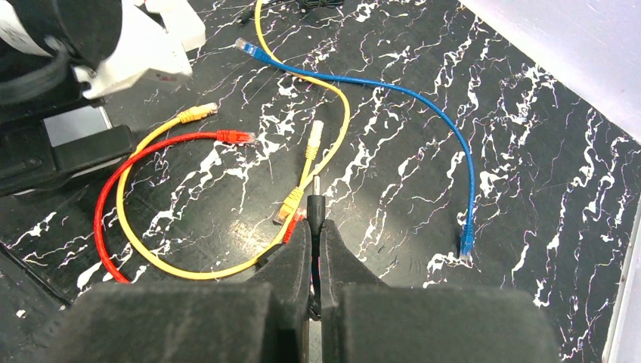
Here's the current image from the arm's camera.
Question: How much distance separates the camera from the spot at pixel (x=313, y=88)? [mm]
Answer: The depth is 434 mm.

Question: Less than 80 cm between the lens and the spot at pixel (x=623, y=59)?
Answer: yes

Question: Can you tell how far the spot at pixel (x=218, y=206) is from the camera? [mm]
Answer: It's roughly 350 mm from the lens.

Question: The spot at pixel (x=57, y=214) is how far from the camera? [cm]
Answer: Close to 30.8 cm.

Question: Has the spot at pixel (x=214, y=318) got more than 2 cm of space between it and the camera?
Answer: yes

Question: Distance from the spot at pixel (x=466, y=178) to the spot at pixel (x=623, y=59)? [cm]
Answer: Around 35.1 cm.

